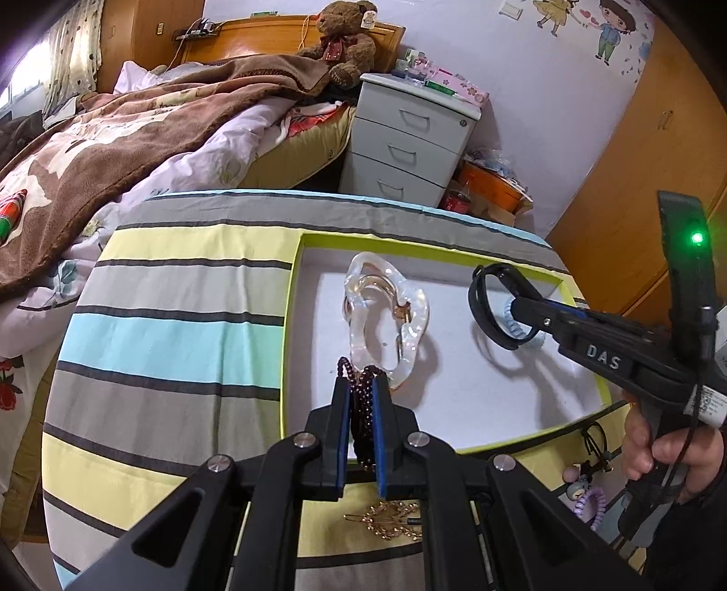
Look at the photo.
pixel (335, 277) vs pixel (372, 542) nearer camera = Pixel (372, 542).
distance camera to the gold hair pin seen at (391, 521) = 125mm.
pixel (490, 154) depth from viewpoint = 1006mm.
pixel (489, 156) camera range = 1009mm.
